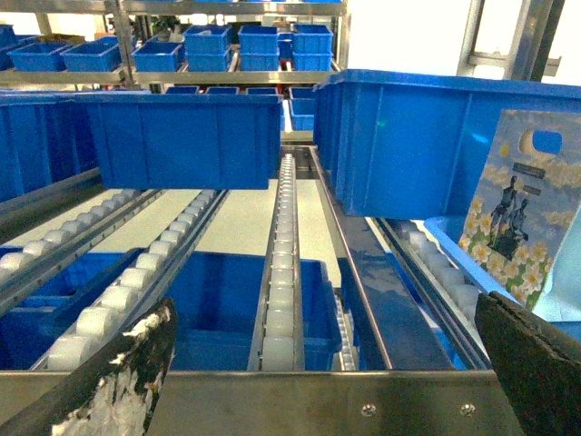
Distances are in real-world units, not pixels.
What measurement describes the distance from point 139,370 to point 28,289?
1.374 ft

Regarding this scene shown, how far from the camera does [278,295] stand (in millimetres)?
341

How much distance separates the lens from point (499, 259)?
1.055 ft

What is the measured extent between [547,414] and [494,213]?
29.4 centimetres

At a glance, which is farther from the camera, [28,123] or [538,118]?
[28,123]

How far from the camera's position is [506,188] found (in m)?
0.324

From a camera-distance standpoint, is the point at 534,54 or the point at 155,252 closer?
the point at 155,252

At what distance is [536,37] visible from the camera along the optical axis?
2.684ft

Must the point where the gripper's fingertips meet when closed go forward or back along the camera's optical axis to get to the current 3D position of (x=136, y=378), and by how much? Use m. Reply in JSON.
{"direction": "back", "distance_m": 0.022}

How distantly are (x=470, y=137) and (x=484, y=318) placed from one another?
1.255 ft

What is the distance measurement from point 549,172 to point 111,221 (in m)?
0.589

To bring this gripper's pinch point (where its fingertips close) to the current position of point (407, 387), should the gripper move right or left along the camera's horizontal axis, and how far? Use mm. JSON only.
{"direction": "right", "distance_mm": 50}

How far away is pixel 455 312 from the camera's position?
0.312 metres

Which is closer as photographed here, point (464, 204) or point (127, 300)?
point (127, 300)

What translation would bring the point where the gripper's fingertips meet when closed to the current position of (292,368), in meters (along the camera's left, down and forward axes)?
(0.013, 0.077, 0.153)

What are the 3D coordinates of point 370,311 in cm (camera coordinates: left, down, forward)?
(-5.3, 6.4, 27.1)

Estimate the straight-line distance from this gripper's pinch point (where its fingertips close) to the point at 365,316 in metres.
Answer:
0.182

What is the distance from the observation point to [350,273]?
1.100 ft

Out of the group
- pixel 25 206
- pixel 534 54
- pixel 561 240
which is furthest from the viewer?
pixel 534 54

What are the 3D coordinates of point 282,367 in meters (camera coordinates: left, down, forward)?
(0.011, 0.099, 0.254)

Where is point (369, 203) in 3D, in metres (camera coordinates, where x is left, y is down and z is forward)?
(-0.089, -0.027, 0.459)

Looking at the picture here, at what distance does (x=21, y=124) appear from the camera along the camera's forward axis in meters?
0.547

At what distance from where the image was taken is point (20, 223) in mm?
531

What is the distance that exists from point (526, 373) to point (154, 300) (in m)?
0.352

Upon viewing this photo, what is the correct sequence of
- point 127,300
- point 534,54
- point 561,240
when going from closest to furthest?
point 561,240, point 127,300, point 534,54

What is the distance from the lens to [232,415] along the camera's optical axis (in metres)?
0.196

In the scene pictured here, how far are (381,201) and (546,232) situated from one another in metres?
0.207
